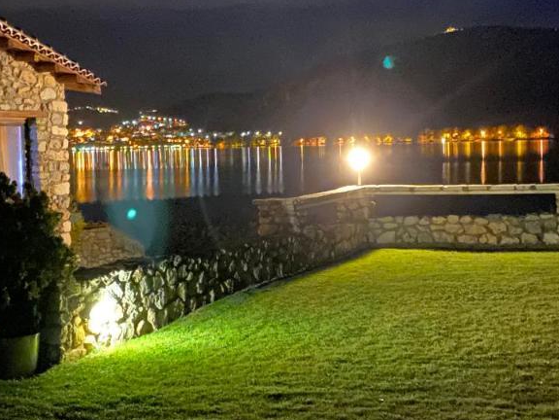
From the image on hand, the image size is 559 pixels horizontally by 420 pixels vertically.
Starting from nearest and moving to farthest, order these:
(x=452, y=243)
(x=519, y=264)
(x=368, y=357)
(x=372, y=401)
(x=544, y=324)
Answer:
1. (x=372, y=401)
2. (x=368, y=357)
3. (x=544, y=324)
4. (x=519, y=264)
5. (x=452, y=243)

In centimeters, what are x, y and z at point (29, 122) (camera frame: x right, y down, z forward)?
(-443, -156, 1440)

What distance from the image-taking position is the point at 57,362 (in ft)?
27.8

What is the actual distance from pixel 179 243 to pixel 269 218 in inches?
529

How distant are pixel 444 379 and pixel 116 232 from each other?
1954cm

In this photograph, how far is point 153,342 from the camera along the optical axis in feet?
32.1

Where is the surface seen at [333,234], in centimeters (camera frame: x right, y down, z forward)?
(113, 52, 1748)

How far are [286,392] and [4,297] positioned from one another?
2.79m

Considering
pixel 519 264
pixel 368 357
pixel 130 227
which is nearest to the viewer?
pixel 368 357

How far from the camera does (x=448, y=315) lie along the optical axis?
11.0 meters

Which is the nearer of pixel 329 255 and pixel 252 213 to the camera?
pixel 329 255

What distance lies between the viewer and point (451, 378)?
7.94 meters

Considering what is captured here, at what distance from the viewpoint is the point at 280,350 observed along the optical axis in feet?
30.2

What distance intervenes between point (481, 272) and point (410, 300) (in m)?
3.10

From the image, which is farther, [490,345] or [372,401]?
[490,345]

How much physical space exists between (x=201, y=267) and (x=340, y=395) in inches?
199

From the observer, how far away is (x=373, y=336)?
982 cm

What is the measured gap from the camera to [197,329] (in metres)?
10.5

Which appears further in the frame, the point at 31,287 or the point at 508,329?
the point at 508,329

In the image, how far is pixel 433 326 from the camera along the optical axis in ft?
34.0

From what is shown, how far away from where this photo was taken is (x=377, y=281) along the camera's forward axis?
555 inches

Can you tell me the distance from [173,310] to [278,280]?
12.0 feet

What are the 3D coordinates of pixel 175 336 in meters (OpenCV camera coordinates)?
(-1.28, 1.54, 10.09)
